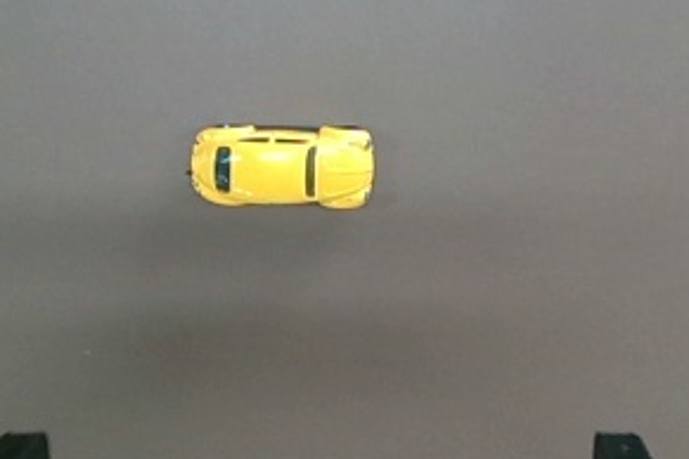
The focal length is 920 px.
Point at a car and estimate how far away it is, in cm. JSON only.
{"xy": [280, 169], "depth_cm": 52.3}
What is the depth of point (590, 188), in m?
0.573
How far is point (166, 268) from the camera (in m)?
0.555
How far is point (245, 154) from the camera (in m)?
0.525
